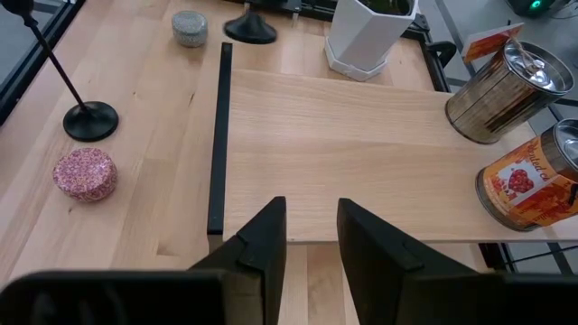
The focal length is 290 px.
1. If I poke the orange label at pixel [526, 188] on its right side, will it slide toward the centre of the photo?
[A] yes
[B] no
[A]
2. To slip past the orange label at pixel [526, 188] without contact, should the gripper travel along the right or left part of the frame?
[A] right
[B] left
[B]
